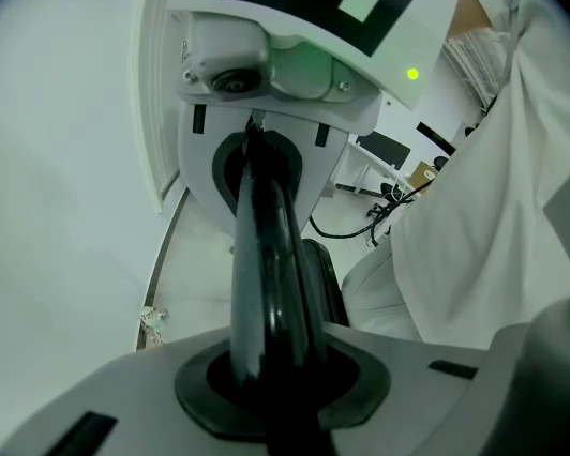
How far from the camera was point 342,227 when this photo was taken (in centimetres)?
179.8

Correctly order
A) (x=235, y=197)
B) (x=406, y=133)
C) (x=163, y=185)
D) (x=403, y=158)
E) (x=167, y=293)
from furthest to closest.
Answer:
(x=406, y=133), (x=403, y=158), (x=163, y=185), (x=167, y=293), (x=235, y=197)

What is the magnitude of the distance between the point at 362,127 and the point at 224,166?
0.081m

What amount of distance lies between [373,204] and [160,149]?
9.239 feet

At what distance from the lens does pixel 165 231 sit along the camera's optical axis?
1.033 m

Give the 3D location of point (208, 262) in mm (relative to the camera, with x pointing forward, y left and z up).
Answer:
(1067, 547, -245)

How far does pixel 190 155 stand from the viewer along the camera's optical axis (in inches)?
3.27

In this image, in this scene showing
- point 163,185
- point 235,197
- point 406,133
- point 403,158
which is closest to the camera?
point 235,197

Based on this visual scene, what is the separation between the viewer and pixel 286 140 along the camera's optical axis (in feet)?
0.279

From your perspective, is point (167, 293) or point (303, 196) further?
point (167, 293)

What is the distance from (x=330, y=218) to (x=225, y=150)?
1858 millimetres

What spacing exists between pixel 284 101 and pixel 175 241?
135.5cm

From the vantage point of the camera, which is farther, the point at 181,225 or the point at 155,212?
the point at 181,225

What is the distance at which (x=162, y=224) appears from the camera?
0.981 metres

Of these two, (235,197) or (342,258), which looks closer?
(235,197)

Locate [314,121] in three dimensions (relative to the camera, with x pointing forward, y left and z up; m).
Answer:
(0.077, -0.016, 0.056)

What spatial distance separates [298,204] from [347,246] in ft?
5.354

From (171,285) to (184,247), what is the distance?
1.041 ft

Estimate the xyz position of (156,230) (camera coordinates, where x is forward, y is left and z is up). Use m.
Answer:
(0.900, 0.847, -0.006)

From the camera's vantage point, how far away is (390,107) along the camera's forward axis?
154.2 centimetres

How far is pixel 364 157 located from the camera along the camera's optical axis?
1.701m

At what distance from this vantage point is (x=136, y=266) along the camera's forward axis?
0.643m

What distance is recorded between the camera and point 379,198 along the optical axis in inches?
106.46
